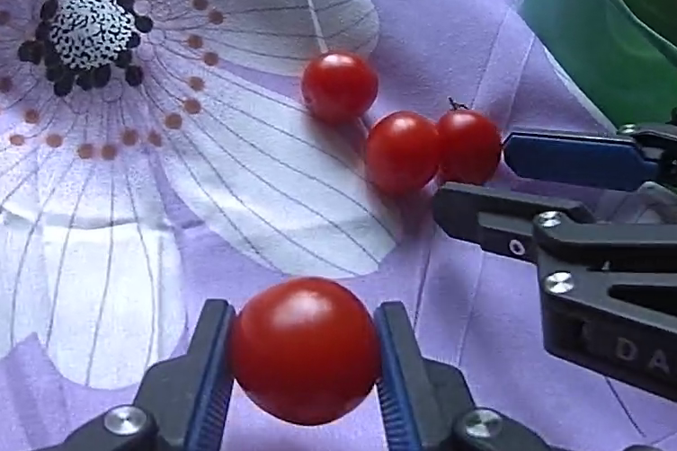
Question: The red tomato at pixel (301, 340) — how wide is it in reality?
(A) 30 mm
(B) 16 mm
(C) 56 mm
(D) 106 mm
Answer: (A) 30 mm

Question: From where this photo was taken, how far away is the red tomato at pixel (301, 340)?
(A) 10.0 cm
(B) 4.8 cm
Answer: (A) 10.0 cm

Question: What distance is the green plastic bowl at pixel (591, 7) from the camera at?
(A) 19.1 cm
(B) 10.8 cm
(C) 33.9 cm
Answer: (A) 19.1 cm

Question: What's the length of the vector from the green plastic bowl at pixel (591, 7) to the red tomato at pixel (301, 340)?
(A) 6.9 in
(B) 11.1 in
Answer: (A) 6.9 in

